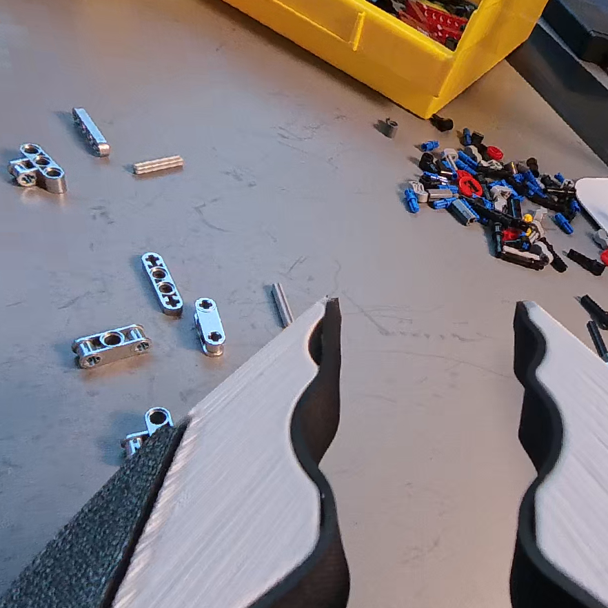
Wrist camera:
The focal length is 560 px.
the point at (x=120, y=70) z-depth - 34.6 cm
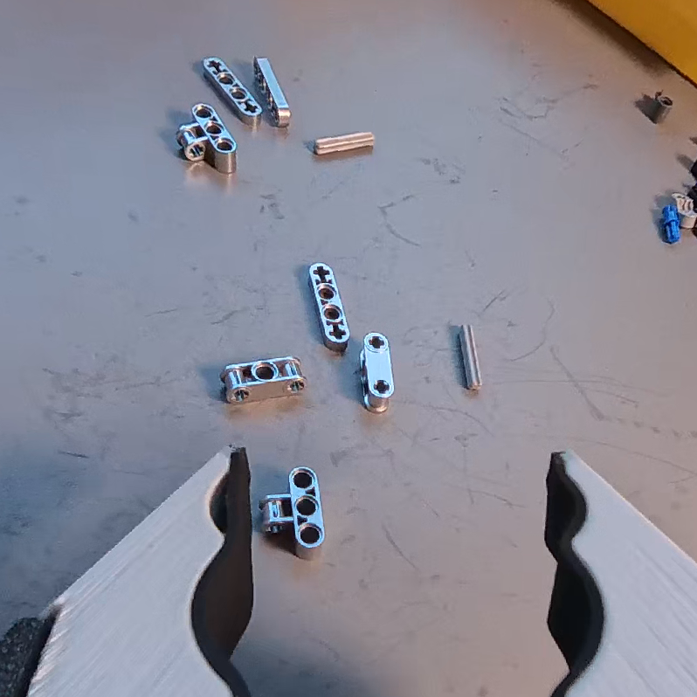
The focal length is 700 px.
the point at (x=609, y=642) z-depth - 7.9 cm
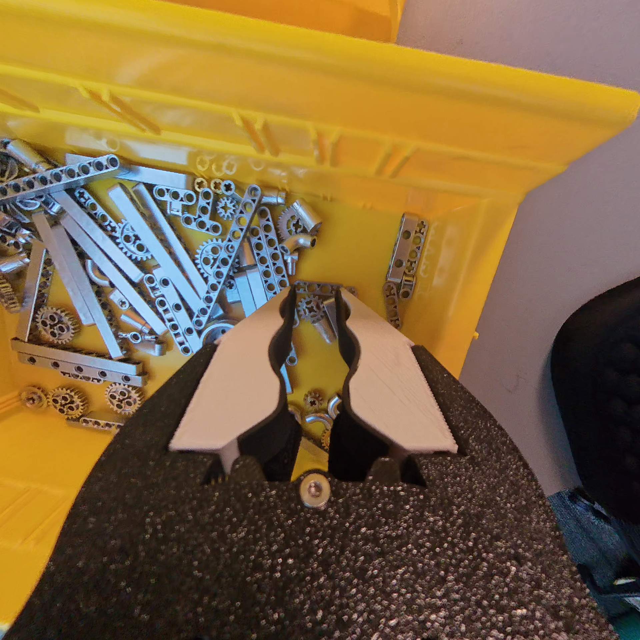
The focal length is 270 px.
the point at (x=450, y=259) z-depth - 12.7 cm
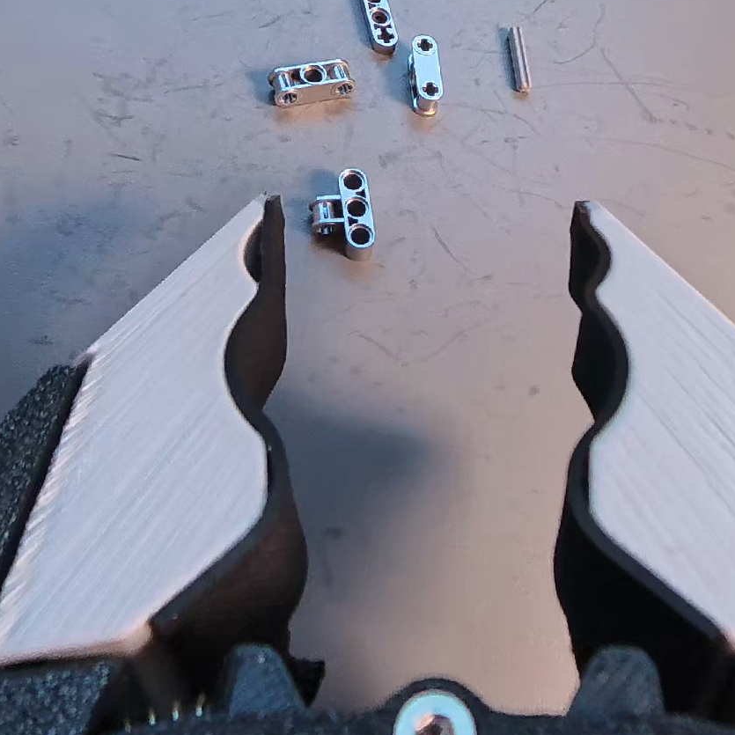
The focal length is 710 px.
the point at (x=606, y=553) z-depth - 7.0 cm
